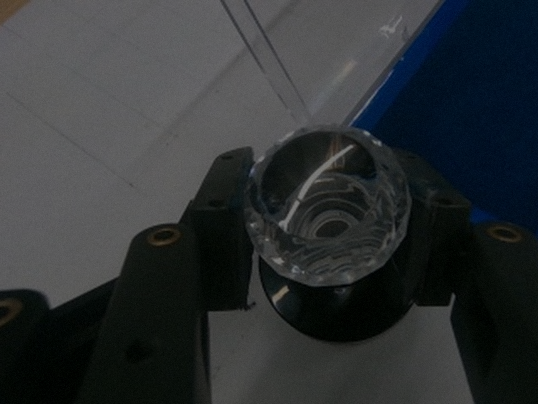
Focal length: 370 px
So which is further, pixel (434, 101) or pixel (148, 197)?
pixel (148, 197)
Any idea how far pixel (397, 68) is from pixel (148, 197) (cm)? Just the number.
11.9
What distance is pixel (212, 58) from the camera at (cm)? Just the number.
19.0
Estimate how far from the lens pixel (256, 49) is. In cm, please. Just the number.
18.7
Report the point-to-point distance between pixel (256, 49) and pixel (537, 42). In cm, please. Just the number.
12.5
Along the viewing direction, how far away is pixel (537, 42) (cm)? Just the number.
13.9
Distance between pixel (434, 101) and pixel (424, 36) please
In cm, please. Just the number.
3.3
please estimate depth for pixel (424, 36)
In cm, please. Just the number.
14.9
